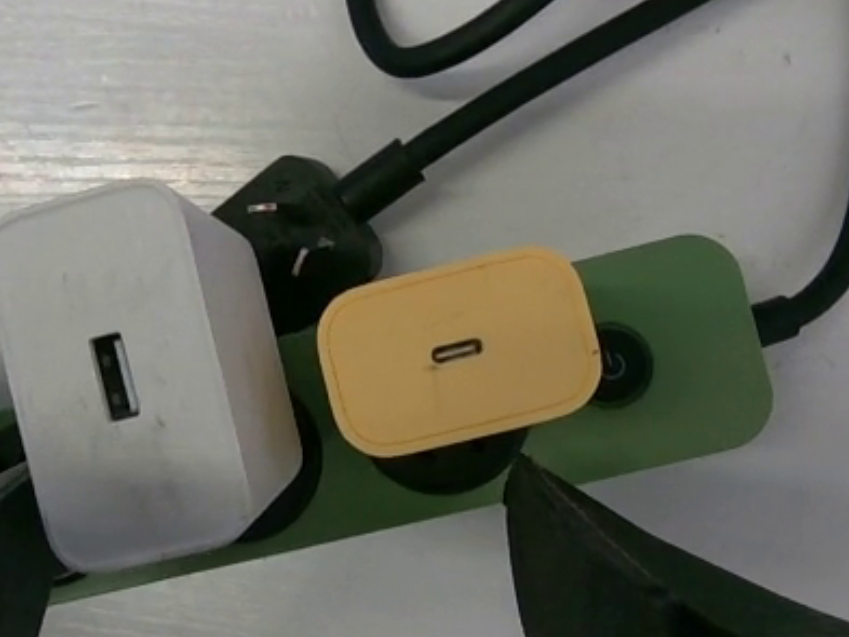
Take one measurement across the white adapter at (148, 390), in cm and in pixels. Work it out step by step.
Actual size ≈ 5.3 cm
Edge pixels: (98, 188), (189, 550)
Size in pixels = √((189 - 98)² + (550 - 188)²) = 373 px
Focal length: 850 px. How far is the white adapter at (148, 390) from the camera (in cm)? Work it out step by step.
Depth = focal length × actual size / size in pixels = 850 × 5.3 / 373 = 12.1 cm
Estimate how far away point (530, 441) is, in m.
0.172
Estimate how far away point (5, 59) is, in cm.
21.4
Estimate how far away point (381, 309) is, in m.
0.132
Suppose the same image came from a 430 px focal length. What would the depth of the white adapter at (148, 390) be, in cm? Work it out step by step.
Depth = focal length × actual size / size in pixels = 430 × 5.3 / 373 = 6.1 cm
